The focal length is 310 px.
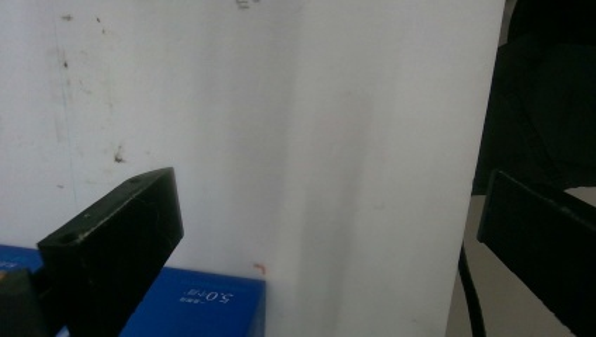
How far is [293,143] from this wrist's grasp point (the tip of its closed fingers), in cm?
10.3

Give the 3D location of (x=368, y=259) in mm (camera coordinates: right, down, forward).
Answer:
(52, 67, 225)

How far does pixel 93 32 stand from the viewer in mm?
212

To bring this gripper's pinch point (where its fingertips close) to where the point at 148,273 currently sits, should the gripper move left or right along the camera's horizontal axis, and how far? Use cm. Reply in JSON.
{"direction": "left", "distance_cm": 4.7}

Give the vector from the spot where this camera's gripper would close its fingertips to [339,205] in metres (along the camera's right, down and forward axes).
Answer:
(0.020, 0.019, 0.105)

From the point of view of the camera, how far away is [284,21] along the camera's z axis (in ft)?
0.65

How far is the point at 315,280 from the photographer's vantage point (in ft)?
0.76

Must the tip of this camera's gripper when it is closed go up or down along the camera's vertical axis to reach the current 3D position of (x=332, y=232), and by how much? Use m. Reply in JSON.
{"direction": "down", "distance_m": 0.039}

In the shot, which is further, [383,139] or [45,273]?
[383,139]

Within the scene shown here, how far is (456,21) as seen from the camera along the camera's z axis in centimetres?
18.7

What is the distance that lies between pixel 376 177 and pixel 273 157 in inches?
2.88

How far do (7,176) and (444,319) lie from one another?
361 millimetres

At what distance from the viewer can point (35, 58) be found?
220mm

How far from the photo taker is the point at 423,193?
0.693 ft

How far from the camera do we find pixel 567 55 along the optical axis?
285mm

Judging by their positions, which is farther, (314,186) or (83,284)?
(314,186)

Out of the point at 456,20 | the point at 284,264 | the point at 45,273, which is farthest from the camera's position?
the point at 284,264

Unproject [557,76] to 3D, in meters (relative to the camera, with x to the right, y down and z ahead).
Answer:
(0.241, -0.086, 0.281)

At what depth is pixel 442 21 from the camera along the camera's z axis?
0.617 ft

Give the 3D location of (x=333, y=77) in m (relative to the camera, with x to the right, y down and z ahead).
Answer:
(0.023, -0.060, 0.201)

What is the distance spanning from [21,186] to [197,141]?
0.15 m

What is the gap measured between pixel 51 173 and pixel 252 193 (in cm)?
16.2

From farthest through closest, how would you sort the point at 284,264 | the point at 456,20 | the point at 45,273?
the point at 284,264
the point at 456,20
the point at 45,273

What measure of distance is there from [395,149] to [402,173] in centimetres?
1.8

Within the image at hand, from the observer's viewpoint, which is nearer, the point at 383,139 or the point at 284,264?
the point at 383,139

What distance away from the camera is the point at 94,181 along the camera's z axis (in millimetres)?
236

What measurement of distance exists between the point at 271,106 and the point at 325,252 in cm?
11.3
